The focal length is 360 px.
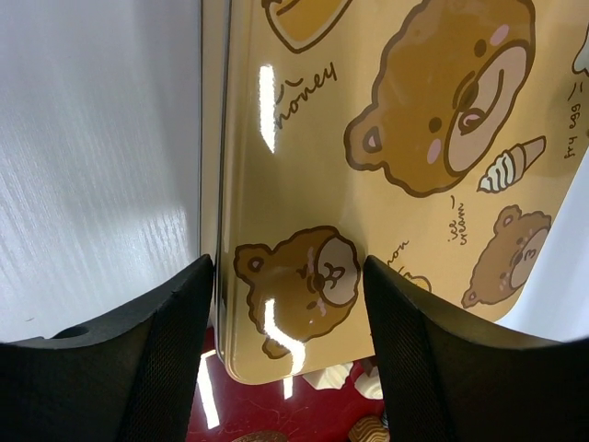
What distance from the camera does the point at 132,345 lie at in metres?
0.074

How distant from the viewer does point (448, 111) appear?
0.133m

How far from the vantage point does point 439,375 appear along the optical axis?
2.93 inches

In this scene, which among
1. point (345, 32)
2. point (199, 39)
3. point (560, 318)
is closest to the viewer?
point (345, 32)

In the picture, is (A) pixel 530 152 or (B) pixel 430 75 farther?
(A) pixel 530 152

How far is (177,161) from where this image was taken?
161 millimetres

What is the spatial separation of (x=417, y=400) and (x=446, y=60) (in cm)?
10.8

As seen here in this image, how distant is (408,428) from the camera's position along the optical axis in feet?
0.311

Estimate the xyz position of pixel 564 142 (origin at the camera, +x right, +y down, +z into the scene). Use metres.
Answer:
(0.125, -0.037, 0.166)

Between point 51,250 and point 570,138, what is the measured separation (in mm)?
240

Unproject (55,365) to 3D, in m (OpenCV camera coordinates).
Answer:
(-0.034, 0.020, 0.050)

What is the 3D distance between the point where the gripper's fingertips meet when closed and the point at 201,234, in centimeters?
5.1

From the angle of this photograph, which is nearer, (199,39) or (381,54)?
(381,54)

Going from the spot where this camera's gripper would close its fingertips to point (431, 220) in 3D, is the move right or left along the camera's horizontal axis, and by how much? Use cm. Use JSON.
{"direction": "right", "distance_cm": 6.1}

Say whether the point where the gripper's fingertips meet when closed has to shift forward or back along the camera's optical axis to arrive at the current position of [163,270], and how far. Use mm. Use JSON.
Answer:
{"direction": "forward", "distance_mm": 31}

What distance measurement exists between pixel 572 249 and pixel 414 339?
34.2 centimetres

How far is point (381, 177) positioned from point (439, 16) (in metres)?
0.055

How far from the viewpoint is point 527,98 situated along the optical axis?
0.476 ft

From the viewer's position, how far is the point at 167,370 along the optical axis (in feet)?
0.307

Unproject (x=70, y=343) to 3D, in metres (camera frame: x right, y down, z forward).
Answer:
(-0.040, 0.021, 0.063)

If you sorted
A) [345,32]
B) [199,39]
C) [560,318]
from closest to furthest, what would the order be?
[345,32] → [199,39] → [560,318]

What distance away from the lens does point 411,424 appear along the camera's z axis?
0.092m

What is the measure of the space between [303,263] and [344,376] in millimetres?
146

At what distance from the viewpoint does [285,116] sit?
110mm

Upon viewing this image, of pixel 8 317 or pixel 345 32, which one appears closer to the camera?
pixel 345 32

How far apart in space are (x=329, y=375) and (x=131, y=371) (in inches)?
7.55

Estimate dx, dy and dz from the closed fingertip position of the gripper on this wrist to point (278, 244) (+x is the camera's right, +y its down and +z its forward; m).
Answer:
(-0.003, -0.010, -0.018)
